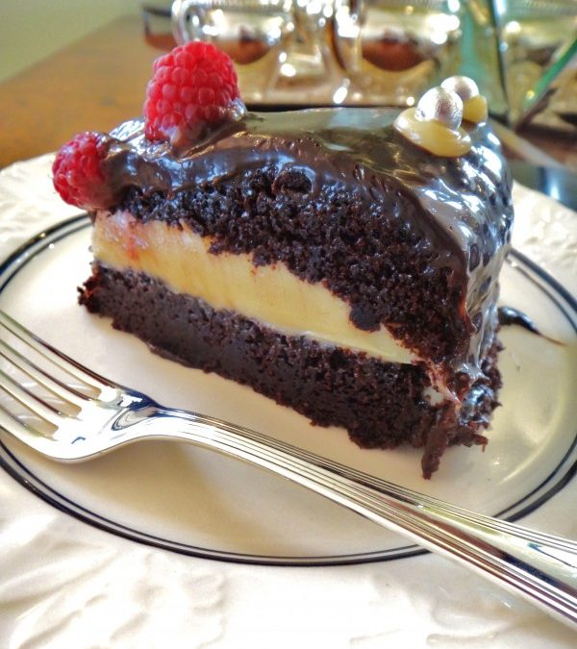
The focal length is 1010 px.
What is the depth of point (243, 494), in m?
0.221
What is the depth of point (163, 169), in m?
0.239
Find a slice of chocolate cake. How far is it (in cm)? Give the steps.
Position in the image: (308, 251)
Edges: (58, 159), (496, 324)
Span in pixels = sqrt((496 - 58)^2 + (324 - 159)^2) = 468 px
Actual span ≈ 10.8 cm
Depth = focal length * actual span / span in pixels = 1010 * 10.8 / 468 = 23.3 cm
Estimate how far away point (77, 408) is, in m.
0.230
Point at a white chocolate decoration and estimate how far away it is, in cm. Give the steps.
Position in the image: (436, 124)
Edges: (412, 108), (468, 150)
Span in pixels = sqrt((468 - 412)^2 + (150 - 108)^2) = 70 px
Actual span ≈ 1.5 cm
Depth = focal length * actual span / span in pixels = 1010 * 1.5 / 70 = 21.6 cm
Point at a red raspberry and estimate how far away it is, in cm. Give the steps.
Position in the image: (190, 93)
Edges: (149, 138), (225, 54)
Span in pixels = sqrt((225 - 149)^2 + (138 - 54)^2) = 113 px
Actual span ≈ 2.6 cm
Depth = focal length * actual span / span in pixels = 1010 * 2.6 / 113 = 23.2 cm
